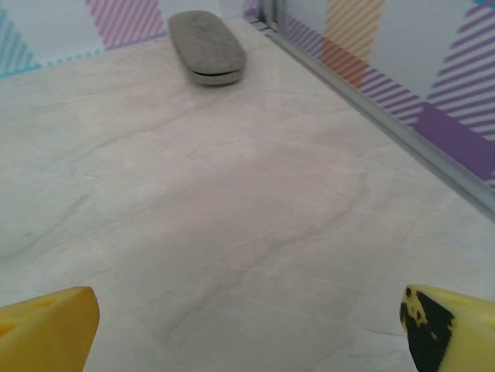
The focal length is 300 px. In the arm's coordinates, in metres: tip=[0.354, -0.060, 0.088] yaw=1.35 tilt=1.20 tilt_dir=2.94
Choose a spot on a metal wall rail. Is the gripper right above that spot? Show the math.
Metal wall rail: pixel (386, 124)
Where the gripper would land: (258, 363)
Offset right in the picture: about 0.123 m
Offset up in the picture: about 0.187 m
Picture right, in the arm's axes = (cos(yaw), sin(yaw)) = (cos(1.35), sin(1.35)) = (0.219, 0.976)
Picture up, in the arm's axes = (-sin(yaw), cos(yaw)) = (-0.976, 0.219)
Move = offset right * picture right + offset up * picture up = 0.123 * (0.219, 0.976) + 0.187 * (-0.976, 0.219) = (-0.156, 0.161) m
Target = tip + move = (0.354, -0.060) + (-0.156, 0.161) = (0.198, 0.101) m
Distance to move = sqrt((-0.156)^2 + 0.161^2) = 0.224 m
Lined up (within 0.02 m)? 0.224 >= 0.02, so no
